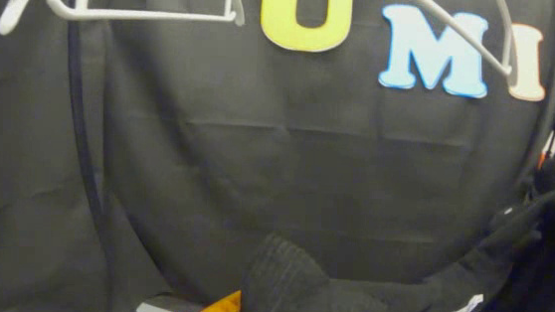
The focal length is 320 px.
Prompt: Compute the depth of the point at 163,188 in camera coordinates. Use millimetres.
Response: Roughly 1040 mm.

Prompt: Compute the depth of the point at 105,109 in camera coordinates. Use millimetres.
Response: Roughly 962 mm.

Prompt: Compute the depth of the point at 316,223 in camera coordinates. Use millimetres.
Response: Roughly 1043 mm.

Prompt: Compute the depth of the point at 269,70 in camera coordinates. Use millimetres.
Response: Roughly 899 mm.

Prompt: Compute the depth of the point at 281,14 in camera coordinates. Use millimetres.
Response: Roughly 875 mm.

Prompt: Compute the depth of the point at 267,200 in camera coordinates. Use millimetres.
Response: Roughly 1022 mm.

